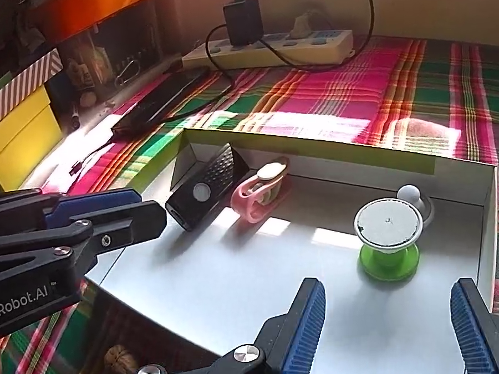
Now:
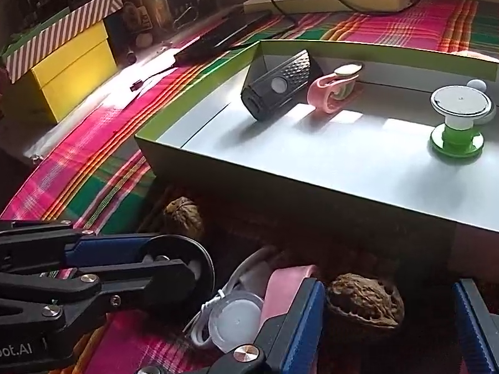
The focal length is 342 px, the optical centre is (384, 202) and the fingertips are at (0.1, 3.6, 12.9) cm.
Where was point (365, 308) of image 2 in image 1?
out of view
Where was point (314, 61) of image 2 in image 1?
[239, 156]
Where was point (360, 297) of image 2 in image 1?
out of view
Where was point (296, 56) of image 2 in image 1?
[219, 152]
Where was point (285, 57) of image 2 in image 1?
[210, 150]
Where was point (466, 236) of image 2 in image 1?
out of view
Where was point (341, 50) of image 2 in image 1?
[267, 141]
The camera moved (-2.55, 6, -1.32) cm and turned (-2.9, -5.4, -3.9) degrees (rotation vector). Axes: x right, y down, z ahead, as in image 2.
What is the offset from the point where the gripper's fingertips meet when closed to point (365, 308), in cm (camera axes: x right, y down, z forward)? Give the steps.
Match in image 1: out of view, so can't triangulate
Estimated depth ≈ 11.2 cm
Right of the camera ≈ -0.7 cm
Down from the camera ≈ 3.6 cm
From the fingertips = (right, down, depth) - fingertips = (-0.7, 3.6, 11.2) - (0.1, 3.6, 12.9) = (-0.8, 0.0, -1.7) cm
Between the fingers? yes
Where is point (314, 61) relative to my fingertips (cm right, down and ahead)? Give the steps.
Match in image 1: (239, 156)
Lens distortion: too large to triangulate
Estimated depth ≈ 25.1 cm
Right of the camera ≈ -5.5 cm
Down from the camera ≈ -11.2 cm
From the fingertips = (right, down, depth) - fingertips = (-5.5, -11.2, 25.1) - (0.1, 3.6, 12.9) = (-5.6, -14.8, 12.2) cm
Between the fingers? no
